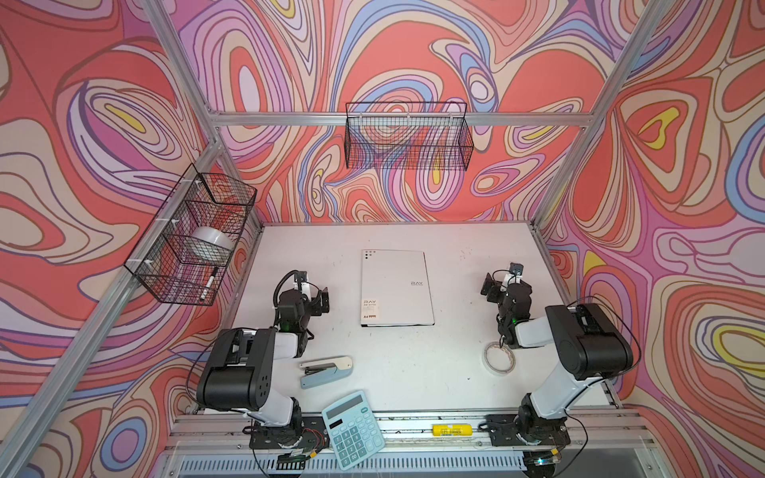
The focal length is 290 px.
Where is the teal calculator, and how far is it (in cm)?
(354, 433), 72.6 cm
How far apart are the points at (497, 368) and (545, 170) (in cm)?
75.0
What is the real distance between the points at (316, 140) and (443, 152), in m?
0.45
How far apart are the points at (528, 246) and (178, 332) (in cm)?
123.1
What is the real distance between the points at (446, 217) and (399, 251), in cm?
29.5
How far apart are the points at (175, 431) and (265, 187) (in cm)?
81.0
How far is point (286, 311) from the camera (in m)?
0.72
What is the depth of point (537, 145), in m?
1.02
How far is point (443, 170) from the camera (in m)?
1.10
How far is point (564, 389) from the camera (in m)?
0.56
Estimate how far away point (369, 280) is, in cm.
103.6
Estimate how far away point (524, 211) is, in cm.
126.3
